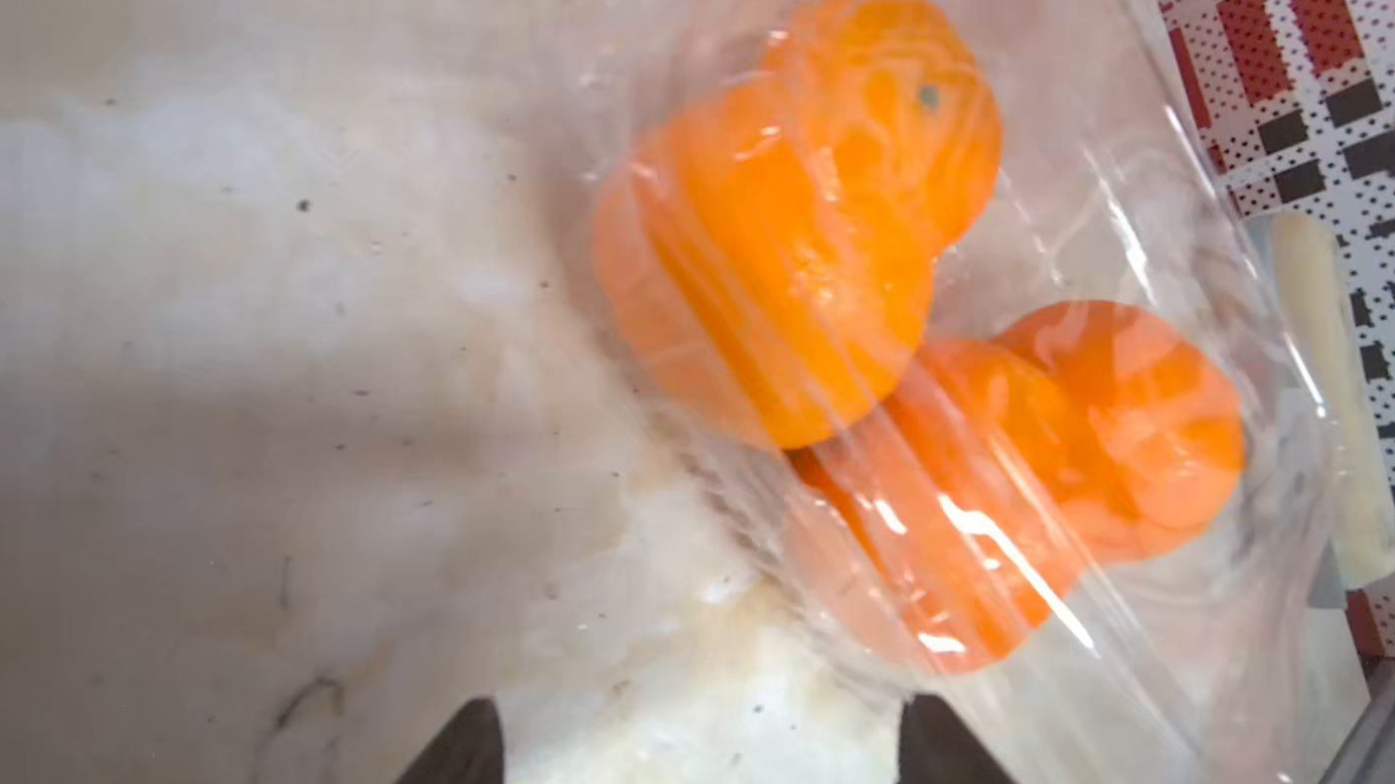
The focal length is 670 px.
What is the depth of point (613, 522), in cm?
16.3
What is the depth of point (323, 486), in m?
0.133
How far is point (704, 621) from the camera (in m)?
0.171
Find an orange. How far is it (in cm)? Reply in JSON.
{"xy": [890, 112], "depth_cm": 13.9}
